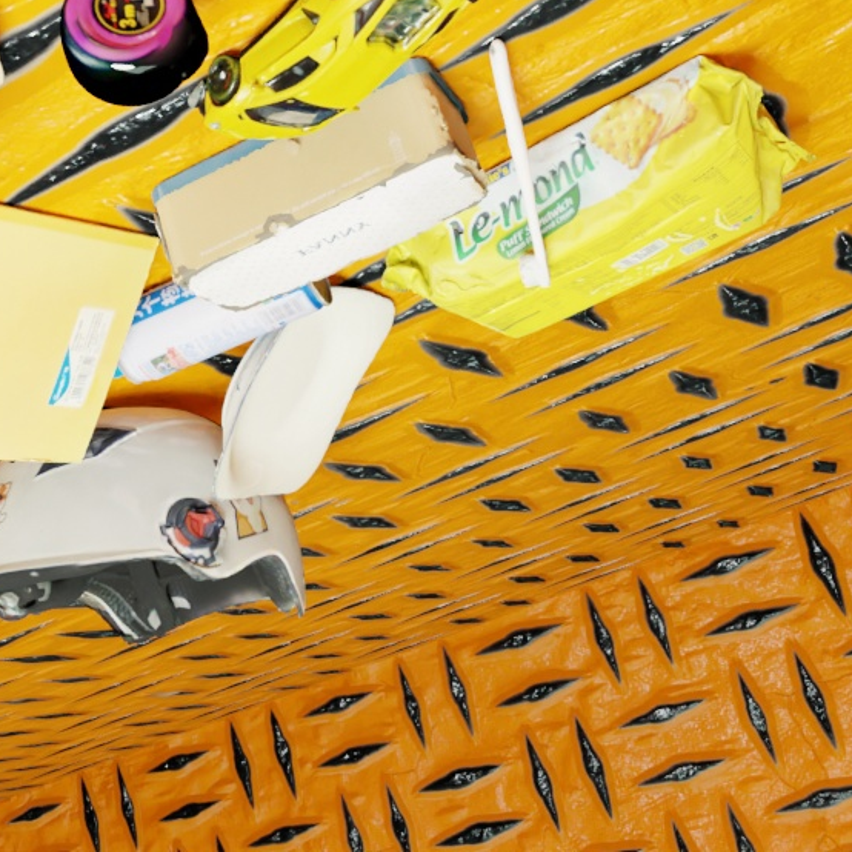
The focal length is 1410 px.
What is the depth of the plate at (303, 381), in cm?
97.3
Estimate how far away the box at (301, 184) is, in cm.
75.6
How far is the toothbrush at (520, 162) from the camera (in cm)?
77.5
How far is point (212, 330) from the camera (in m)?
0.839
